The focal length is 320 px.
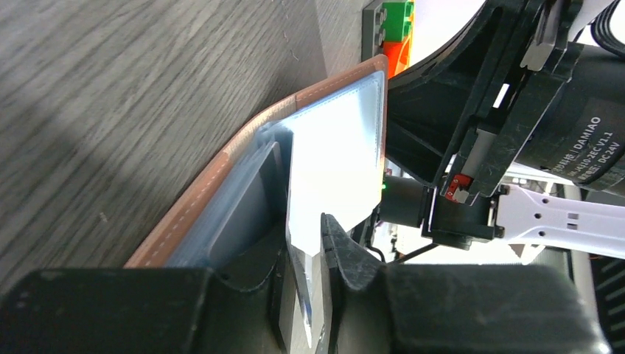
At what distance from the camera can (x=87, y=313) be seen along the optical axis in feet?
0.101

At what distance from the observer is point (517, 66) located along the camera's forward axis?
0.129 metres

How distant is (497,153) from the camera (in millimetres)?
140

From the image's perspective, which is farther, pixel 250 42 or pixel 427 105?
pixel 427 105

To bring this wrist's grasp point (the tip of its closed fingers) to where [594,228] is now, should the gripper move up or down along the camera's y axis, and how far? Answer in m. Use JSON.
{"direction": "down", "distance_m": 0.032}

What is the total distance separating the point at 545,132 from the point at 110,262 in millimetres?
162

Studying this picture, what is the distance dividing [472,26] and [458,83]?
0.026 metres

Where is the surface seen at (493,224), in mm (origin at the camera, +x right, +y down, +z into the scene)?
(198, 51, 346)

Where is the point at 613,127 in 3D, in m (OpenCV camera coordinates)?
(0.117, -0.019, 0.122)

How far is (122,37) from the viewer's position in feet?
0.225

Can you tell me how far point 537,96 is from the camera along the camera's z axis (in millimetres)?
116

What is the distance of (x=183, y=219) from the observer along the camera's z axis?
9.0cm

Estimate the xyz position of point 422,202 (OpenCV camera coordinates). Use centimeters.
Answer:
(13.5, 3.0, 38.9)

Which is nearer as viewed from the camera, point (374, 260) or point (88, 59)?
point (88, 59)

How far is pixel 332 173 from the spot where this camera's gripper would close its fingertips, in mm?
26

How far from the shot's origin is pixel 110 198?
7.2 cm

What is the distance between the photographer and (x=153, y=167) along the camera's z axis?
83mm

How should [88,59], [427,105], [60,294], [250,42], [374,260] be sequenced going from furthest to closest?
[427,105] > [250,42] > [374,260] > [88,59] > [60,294]

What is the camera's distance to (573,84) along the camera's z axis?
126 mm

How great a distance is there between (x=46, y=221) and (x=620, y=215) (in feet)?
1.409

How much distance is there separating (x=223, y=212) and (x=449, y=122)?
0.417ft

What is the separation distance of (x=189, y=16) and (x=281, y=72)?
5.8 centimetres

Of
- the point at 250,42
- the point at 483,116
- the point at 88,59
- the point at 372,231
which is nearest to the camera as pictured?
the point at 88,59

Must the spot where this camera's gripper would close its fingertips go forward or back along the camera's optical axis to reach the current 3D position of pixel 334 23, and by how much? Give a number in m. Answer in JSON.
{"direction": "forward", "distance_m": 0.047}

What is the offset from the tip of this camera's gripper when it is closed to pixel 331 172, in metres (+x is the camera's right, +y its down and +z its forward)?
(0.012, -0.021, 0.009)

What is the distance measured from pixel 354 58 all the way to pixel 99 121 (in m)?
0.217

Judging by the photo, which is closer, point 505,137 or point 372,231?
point 505,137
